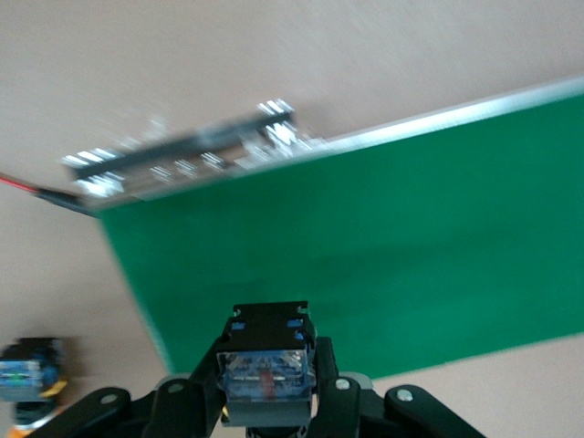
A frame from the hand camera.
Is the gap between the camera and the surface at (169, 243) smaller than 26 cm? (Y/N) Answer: Y
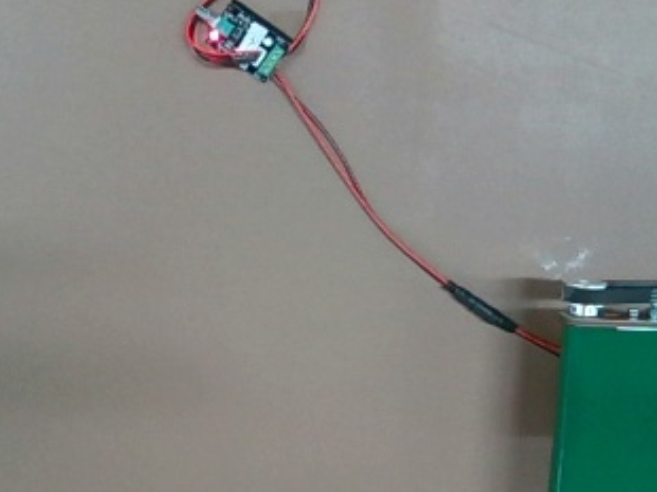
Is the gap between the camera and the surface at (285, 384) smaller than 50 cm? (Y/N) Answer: N
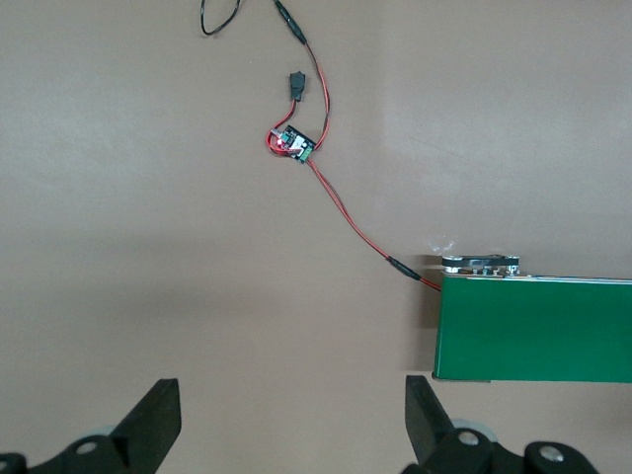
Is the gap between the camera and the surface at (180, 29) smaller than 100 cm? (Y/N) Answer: Y
